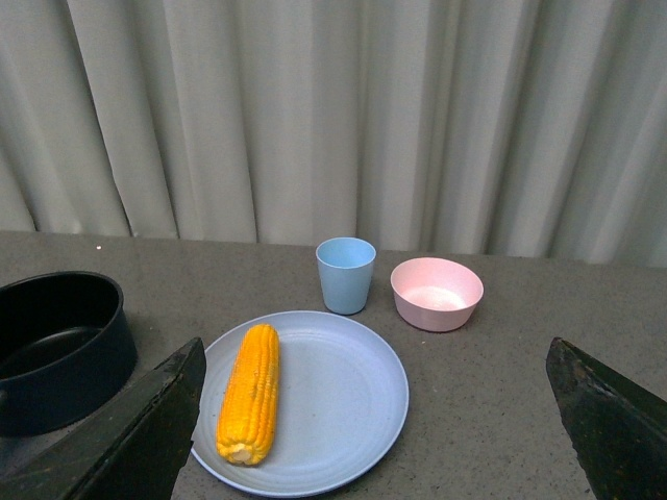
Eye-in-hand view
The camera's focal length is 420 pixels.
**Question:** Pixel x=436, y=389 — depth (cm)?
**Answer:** 45 centimeters

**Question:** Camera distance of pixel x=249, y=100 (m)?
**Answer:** 0.62 meters

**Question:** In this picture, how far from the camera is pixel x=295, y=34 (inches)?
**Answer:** 22 inches

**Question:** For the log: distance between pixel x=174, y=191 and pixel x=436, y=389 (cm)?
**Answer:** 53 centimeters

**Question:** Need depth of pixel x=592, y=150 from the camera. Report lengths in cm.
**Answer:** 63 centimeters

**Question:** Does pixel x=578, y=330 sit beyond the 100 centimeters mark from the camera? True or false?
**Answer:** false

